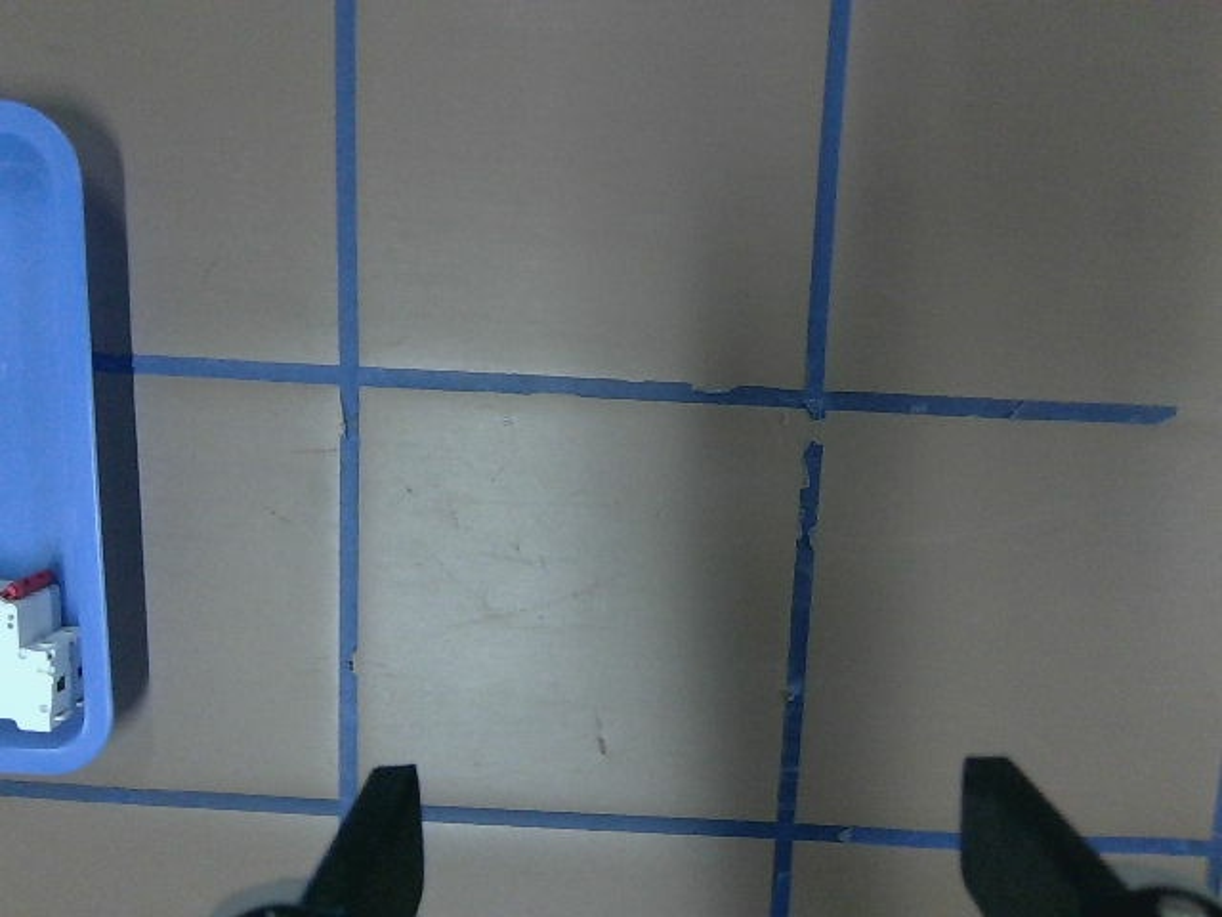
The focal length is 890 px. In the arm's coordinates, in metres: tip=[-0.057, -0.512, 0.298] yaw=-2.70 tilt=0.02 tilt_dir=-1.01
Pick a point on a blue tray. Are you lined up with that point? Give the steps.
Blue tray: pixel (48, 453)
Where the gripper would land: (645, 514)
Offset right in the image ≈ -0.309 m
Offset up in the image ≈ 0.038 m
Image right, in the arm's axes = (cos(yaw), sin(yaw)) = (cos(-2.70), sin(-2.70)) = (-0.904, -0.427)
Image up, in the arm's axes = (-sin(yaw), cos(yaw)) = (0.427, -0.904)
Move = offset right · image right + offset up · image up = -0.309 · (-0.904, -0.427) + 0.038 · (0.427, -0.904) = (0.296, 0.098) m
Goal = tip + move = (-0.057, -0.512) + (0.296, 0.098) = (0.239, -0.414) m
Distance to move = √(0.296² + 0.098²) = 0.312 m
Lined up (within 0.02 m)? 0.312 ≥ 0.02, so no
